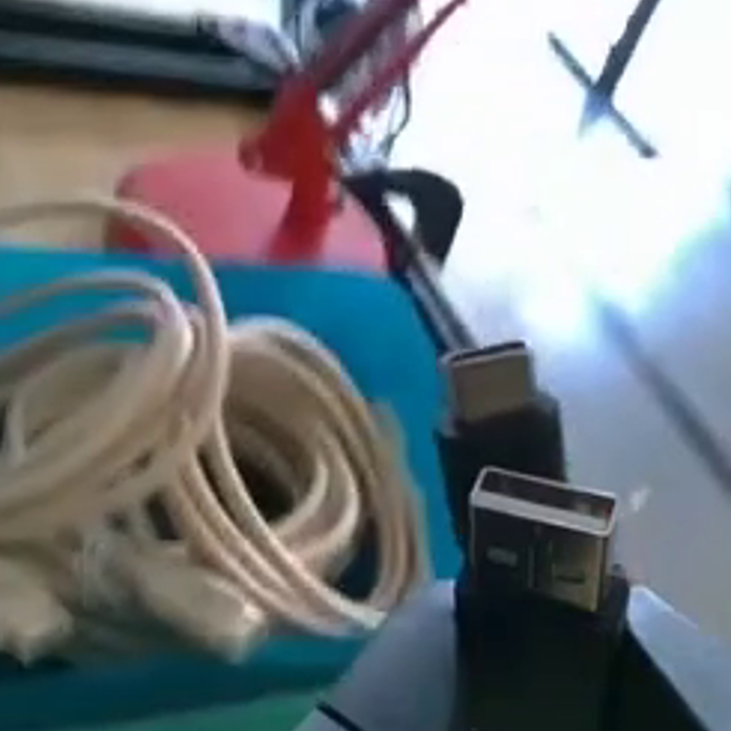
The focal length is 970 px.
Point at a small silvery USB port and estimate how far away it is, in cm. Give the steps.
Position in the image: (538, 517)
Endpoints: (470, 521), (607, 554)
Size in the image = √((607 − 470)² + (554 − 521)²) = 141 px
Actual size ≈ 1.3 cm
Depth = focal length × actual size ÷ size in the image = 970 × 1.3 ÷ 141 = 8.9 cm
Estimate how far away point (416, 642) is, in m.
0.088
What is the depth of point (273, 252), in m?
0.486
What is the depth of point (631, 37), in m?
3.222
